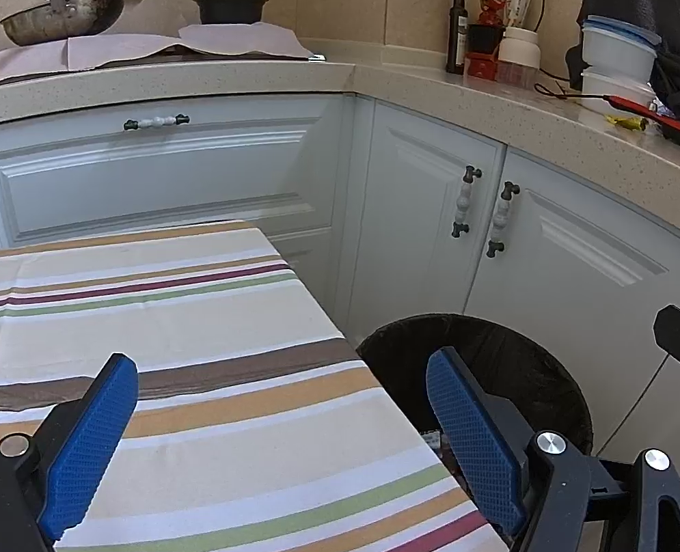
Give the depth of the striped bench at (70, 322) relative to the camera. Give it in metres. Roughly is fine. Somewhere near 0.31 metres.
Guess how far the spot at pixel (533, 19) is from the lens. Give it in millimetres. Somewhere near 917 millimetres.
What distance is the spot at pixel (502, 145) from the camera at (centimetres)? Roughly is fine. Its depth is about 56 centimetres.
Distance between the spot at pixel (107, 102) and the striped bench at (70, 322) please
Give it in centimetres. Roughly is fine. Looks like 46 centimetres.
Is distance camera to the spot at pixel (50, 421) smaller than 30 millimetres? No.
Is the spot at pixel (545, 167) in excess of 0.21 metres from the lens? Yes.
